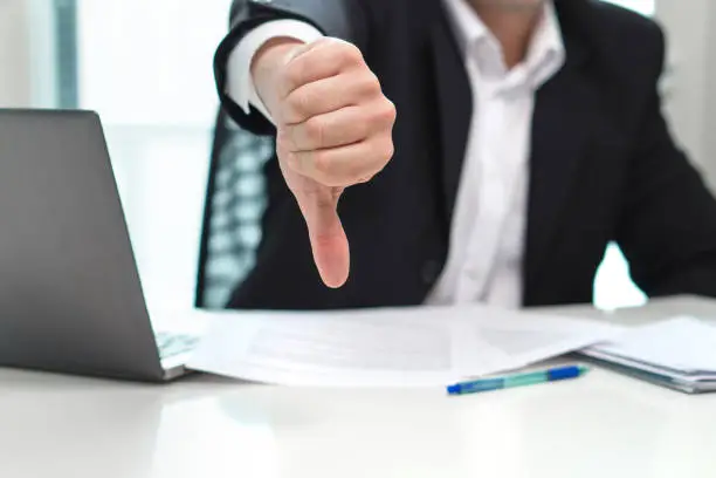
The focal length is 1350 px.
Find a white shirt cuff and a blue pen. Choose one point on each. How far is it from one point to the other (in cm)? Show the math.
White shirt cuff: at (247, 55), depth: about 125.4 cm
Blue pen: at (517, 380), depth: about 113.8 cm
Gap across the image: about 37.5 cm
Depth gap = 125.4 - 113.8 = 11.6 cm
Straight-line distance = sqrt(gap across the image^2 + depth gap^2) = sqrt(37.5^2 + 11.6^2) = 39.3 cm
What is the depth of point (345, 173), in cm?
101.3
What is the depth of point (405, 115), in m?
1.614
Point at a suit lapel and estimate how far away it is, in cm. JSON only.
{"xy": [557, 154], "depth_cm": 167.3}
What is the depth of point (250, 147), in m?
1.613
